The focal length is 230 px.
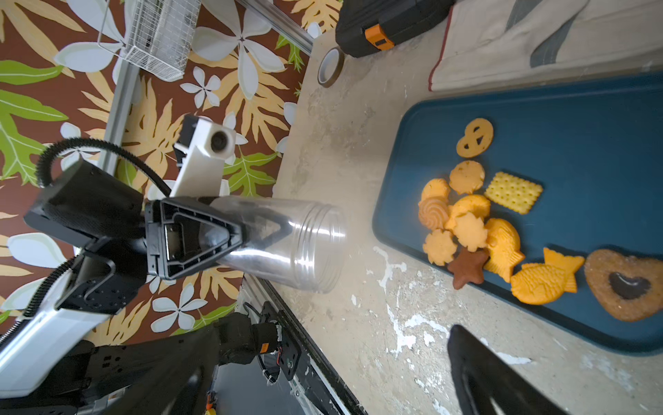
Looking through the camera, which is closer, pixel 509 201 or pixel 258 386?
pixel 509 201

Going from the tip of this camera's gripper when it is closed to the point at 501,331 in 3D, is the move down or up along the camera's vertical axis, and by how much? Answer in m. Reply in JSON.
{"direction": "down", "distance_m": 0.077}

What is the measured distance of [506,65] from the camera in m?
0.285

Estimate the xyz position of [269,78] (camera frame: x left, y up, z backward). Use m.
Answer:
(0.193, 0.380, -0.741)

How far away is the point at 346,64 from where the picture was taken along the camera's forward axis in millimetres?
574

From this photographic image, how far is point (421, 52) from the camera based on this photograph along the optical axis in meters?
0.405

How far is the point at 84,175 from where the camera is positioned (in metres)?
0.215

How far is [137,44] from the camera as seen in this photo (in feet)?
1.714

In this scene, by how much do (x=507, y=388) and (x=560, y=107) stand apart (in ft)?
0.999

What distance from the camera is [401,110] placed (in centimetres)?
41.7

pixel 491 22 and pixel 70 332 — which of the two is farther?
pixel 491 22

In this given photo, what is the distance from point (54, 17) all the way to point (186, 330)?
0.777 m

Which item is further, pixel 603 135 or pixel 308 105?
pixel 308 105

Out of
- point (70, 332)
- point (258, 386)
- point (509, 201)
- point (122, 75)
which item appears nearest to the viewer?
point (509, 201)

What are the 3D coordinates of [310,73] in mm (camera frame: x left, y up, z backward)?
(60, 378, -710)

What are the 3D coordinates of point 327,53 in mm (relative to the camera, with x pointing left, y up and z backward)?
(6, 387, -631)

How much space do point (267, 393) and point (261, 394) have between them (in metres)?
0.034

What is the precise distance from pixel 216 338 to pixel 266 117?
754 millimetres

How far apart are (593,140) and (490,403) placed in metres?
0.277

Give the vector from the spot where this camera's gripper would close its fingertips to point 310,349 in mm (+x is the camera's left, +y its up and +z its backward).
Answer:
(42, -229, -395)

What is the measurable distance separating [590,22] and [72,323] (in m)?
0.639

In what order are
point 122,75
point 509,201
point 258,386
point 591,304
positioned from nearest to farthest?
point 591,304, point 509,201, point 122,75, point 258,386

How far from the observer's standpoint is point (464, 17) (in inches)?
13.62

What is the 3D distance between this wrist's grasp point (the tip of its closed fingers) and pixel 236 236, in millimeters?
118

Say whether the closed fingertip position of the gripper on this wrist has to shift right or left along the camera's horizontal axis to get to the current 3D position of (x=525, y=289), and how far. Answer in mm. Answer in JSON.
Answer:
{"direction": "right", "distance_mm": 193}

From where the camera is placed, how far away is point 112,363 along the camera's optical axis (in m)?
0.384

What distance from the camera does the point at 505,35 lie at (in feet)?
0.959
